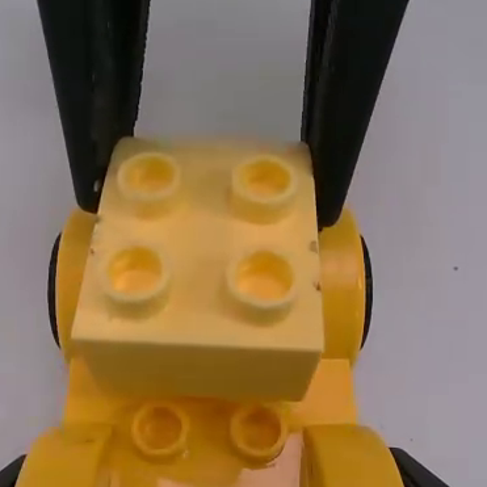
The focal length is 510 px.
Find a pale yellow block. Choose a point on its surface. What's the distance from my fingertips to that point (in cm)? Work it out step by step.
Where the fingertips would meet: pixel (209, 481), depth ≈ 9.5 cm
Pale yellow block: pixel (204, 264), depth ≈ 7.0 cm
Ahead = object depth - fingertip depth = 7.0 - 9.5 = -2.5 cm
Right of the fingertips ≈ -0.1 cm
Down from the fingertips ≈ -3.9 cm
Straight-line distance = sqrt(ahead^2 + right^2 + down^2) = sqrt((-2.5)^2 + (-0.1)^2 + (-3.9)^2) = 4.6 cm
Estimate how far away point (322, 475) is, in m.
0.073
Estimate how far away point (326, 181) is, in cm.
8.0
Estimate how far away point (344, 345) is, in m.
0.094
